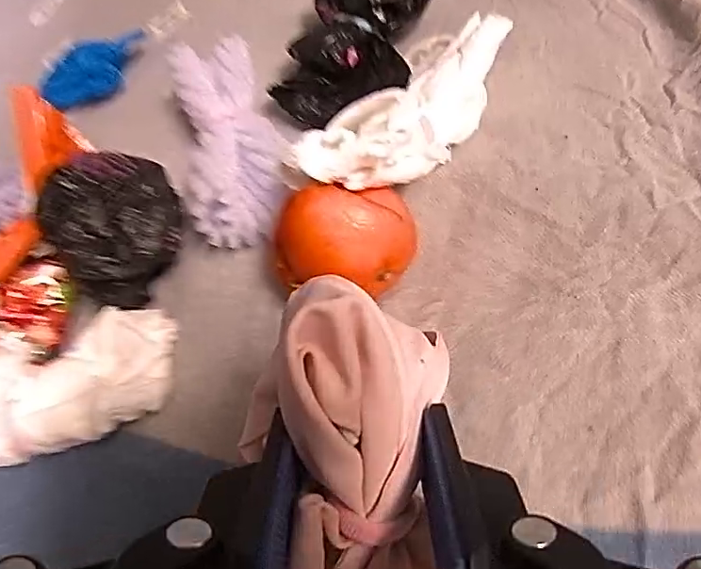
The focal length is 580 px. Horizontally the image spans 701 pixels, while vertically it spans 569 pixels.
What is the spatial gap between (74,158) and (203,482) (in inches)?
5.98

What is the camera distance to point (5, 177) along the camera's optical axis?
0.29 meters

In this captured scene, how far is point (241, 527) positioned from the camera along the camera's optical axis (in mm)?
80

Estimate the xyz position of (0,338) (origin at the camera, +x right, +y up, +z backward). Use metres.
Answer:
(-0.163, -0.026, -0.234)

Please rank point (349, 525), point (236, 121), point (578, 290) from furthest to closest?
point (236, 121) → point (578, 290) → point (349, 525)

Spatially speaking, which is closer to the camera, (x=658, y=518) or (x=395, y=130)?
(x=658, y=518)

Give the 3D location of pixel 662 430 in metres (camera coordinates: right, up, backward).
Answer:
(0.095, -0.045, -0.154)

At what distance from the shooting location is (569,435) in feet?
0.54

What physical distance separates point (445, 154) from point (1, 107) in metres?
0.43

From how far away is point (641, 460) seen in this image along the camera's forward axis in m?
0.15

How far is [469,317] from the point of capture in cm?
20.1

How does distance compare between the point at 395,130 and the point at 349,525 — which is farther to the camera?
the point at 395,130

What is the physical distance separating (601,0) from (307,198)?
222 millimetres

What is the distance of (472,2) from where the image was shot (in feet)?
1.01

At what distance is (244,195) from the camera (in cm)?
23.9

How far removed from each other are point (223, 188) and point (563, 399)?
15.8 centimetres

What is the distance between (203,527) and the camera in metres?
0.08
